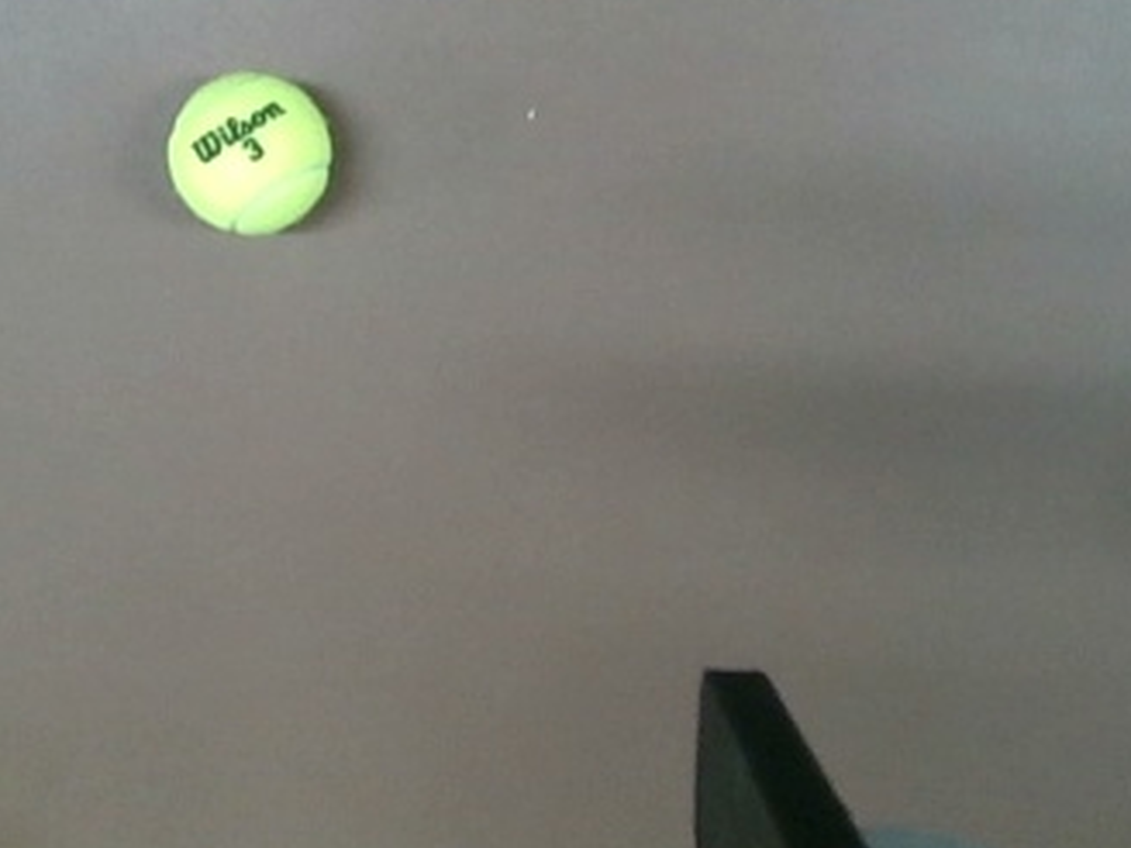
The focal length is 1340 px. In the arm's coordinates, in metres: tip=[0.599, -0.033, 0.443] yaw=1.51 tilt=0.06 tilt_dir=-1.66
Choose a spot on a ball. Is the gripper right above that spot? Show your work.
Ball: at (253, 139)
Spot straight below the gripper: (424, 291)
Offset right in the picture ≈ -0.067 m
Offset up in the picture ≈ 0.070 m
Picture right, in the arm's axes = (cos(yaw), sin(yaw)) = (cos(1.51), sin(1.51)) = (0.061, 0.998)
Picture up, in the arm's axes = (-sin(yaw), cos(yaw)) = (-0.998, 0.061)
Move = offset right · picture right + offset up · picture up = -0.067 · (0.061, 0.998) + 0.070 · (-0.998, 0.061) = (-0.074, -0.063) m
Target = tip + move = (0.599, -0.033) + (-0.074, -0.063) = (0.525, -0.096) m
Distance to move = √((-0.074)² + (-0.063)²) = 0.097 m
Lined up (within 0.02 m)? 0.097 ≥ 0.02, so no
